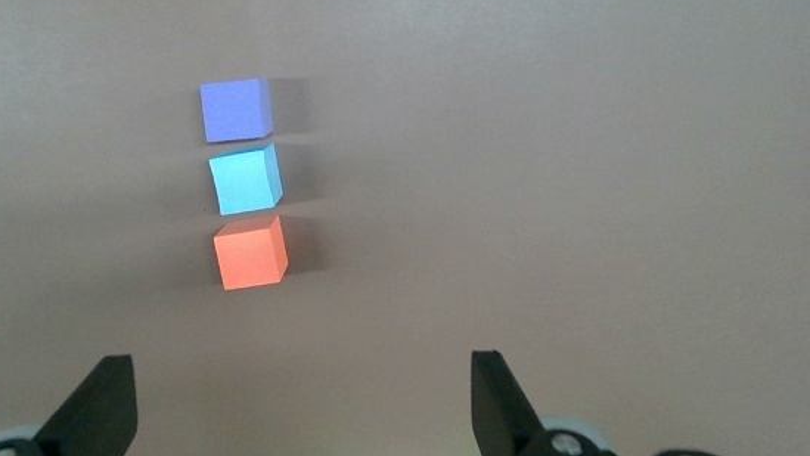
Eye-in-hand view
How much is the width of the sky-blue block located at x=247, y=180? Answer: Looks like 7.0cm.
